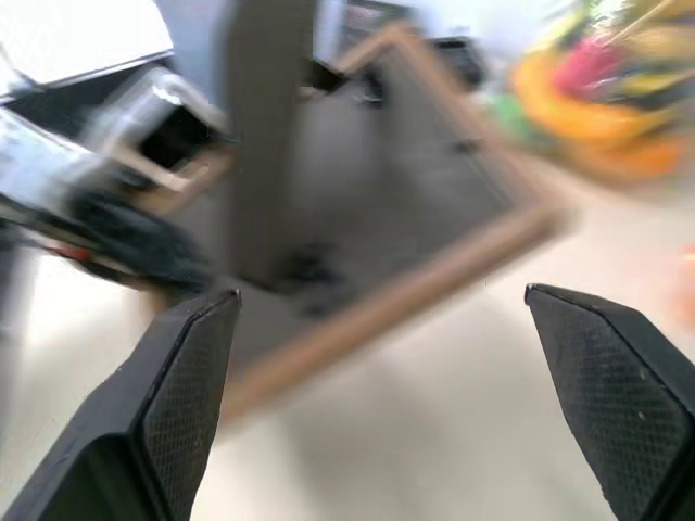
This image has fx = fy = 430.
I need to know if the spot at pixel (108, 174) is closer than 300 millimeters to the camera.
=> Yes.
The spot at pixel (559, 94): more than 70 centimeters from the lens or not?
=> No.
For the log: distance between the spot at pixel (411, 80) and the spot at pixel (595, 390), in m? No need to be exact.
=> 0.20 meters.
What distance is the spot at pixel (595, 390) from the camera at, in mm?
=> 74 millimeters.
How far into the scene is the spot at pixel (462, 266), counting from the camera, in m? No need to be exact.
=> 0.16 meters.
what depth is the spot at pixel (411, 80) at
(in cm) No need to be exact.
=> 23 centimeters.
